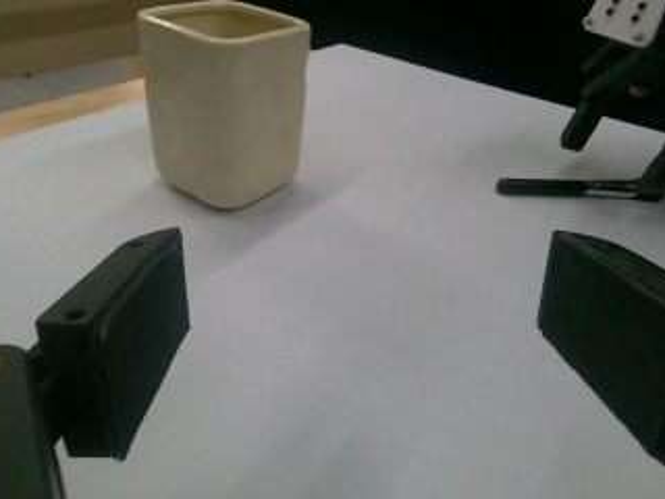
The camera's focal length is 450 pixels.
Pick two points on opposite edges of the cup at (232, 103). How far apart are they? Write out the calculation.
Real size: about 9.6 cm
Endpoints: (148, 103), (304, 103)
Size in pixels = 304 - 148 = 156 px
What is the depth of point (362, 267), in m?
0.27
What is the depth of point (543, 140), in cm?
44.3
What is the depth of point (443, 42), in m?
0.80
